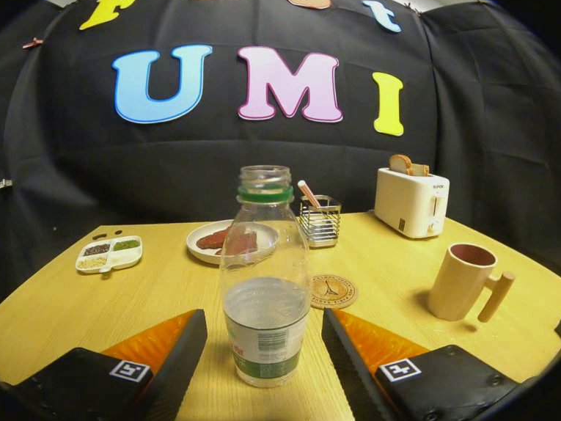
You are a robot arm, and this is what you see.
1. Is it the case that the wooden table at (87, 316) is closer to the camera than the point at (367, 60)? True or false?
True
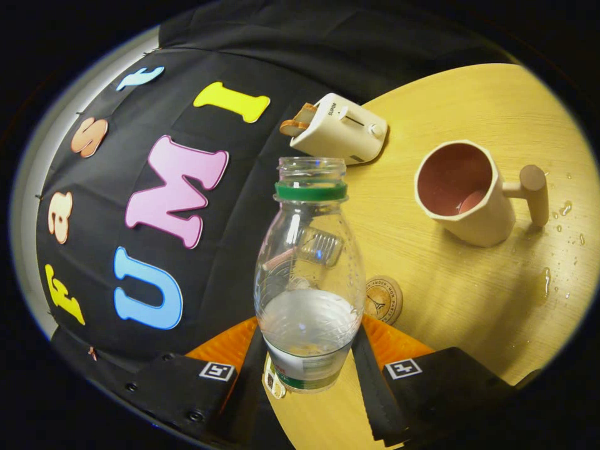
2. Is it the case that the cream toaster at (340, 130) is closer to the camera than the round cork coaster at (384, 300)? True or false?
False
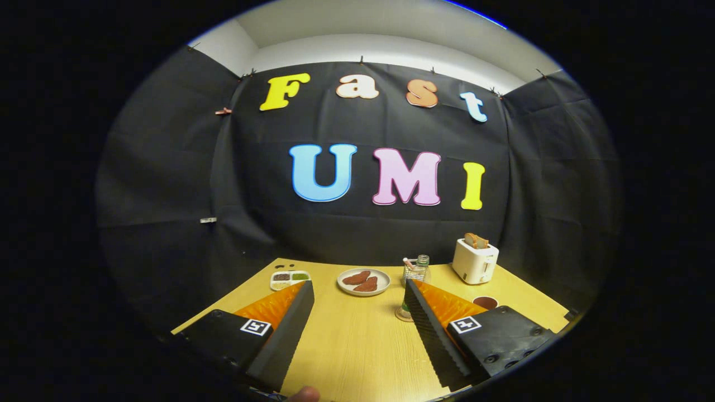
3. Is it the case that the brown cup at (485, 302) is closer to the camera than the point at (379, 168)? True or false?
True
